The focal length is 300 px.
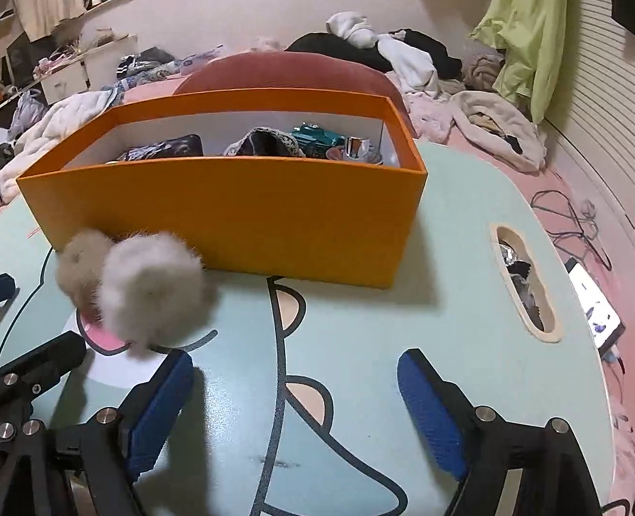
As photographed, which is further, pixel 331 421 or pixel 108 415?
pixel 331 421

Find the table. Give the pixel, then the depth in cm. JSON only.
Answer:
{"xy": [463, 290], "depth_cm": 15.5}

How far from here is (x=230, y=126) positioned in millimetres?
215

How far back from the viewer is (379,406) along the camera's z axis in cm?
10.8

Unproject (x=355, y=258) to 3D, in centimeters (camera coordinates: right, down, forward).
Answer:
(1.8, 0.0, 13.7)

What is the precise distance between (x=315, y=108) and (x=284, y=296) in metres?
0.14

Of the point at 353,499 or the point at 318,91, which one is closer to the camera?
the point at 353,499

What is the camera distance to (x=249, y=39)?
3.604 ft

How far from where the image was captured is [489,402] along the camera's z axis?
0.11m

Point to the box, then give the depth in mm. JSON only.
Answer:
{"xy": [237, 213], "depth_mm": 123}

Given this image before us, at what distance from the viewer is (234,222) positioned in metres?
0.13

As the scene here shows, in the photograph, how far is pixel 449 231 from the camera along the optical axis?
19.1 cm

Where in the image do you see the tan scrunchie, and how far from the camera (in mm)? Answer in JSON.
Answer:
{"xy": [81, 263], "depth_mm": 114}

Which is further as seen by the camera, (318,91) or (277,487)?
(318,91)

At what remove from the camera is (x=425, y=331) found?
0.442 ft

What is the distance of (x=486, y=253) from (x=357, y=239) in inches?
4.34

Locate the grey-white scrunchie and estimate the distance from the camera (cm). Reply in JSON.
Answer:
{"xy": [153, 292], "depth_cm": 11.0}

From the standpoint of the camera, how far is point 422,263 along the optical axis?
0.17m

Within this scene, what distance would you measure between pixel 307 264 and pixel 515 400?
0.13 metres

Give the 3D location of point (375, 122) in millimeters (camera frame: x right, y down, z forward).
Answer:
(45, -103, 204)

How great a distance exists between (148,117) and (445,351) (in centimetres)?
28.0
